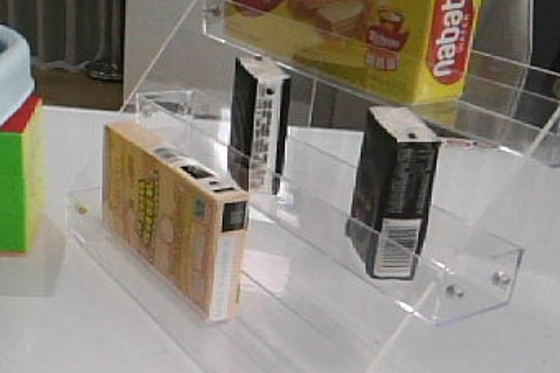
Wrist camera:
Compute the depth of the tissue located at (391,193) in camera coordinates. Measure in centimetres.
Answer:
~38.3 centimetres
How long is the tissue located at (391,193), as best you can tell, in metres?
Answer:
~0.083 metres
